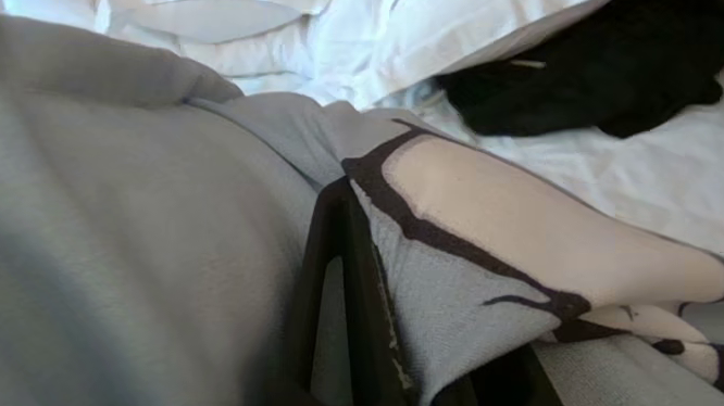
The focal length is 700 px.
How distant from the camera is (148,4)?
1212mm

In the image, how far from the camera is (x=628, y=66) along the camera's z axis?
3.179 ft

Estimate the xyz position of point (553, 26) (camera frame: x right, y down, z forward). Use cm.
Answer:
(26.1, -24.3, 99.2)

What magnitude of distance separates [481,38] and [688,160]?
31.1 centimetres

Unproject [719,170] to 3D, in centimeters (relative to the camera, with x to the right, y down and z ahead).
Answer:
(43.2, -3.9, 87.4)

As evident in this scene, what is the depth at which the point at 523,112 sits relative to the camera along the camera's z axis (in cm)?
100.9

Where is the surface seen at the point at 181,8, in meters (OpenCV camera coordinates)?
(-0.316, -0.336, 1.220)

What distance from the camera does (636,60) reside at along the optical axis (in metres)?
0.970

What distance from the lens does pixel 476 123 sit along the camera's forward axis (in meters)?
1.037

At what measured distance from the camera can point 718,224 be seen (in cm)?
79.9

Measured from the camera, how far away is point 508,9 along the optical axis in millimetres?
961

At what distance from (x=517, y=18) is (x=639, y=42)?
0.172m

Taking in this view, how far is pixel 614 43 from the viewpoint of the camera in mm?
985

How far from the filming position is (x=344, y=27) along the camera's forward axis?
1.148m
